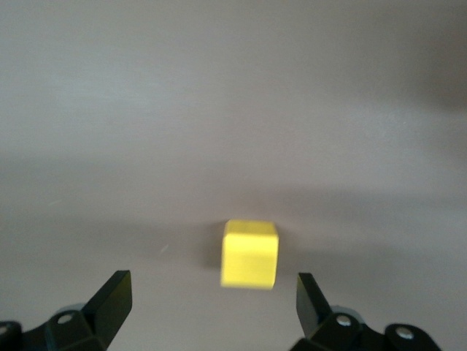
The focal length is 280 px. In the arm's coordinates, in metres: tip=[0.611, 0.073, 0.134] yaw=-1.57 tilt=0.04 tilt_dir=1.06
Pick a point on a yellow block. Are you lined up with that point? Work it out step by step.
Yellow block: at (249, 253)
Going straight down, the gripper lands at: (226, 229)
Offset right in the picture ~ 0.021 m
Offset up in the picture ~ -0.018 m
Picture right, in the arm's axes = (cos(yaw), sin(yaw)) = (cos(-1.57), sin(-1.57)) = (0.001, -1.000)
Picture up, in the arm's axes = (-sin(yaw), cos(yaw)) = (1.000, 0.001)
Move = offset right * picture right + offset up * picture up = 0.021 * (0.001, -1.000) + (-0.018) * (1.000, 0.001) = (-0.018, -0.021) m
New position = tip + move = (0.611, 0.073) + (-0.018, -0.021) = (0.593, 0.052) m
Distance to move = sqrt((-0.018)**2 + (-0.021)**2) = 0.028 m
Lined up (within 0.02 m)? 0.028 >= 0.02, so no
